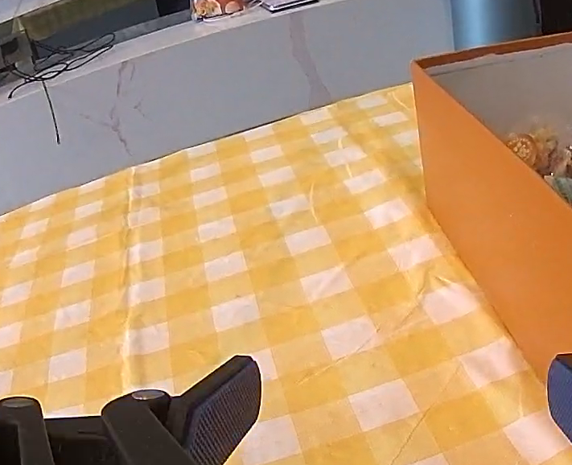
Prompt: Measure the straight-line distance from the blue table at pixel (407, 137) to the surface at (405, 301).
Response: I'd need a view that shows the blue table, and this one doesn't.

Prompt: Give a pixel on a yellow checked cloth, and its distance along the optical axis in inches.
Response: (143, 265), 18.7 inches

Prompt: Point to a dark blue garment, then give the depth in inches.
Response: I'd need a view that shows the dark blue garment, and this one doesn't.

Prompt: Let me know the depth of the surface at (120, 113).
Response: 63.0 inches, roughly.

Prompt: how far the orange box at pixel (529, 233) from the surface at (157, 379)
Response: 9.4 inches

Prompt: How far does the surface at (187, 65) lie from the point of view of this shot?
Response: Looks like 62.4 inches.

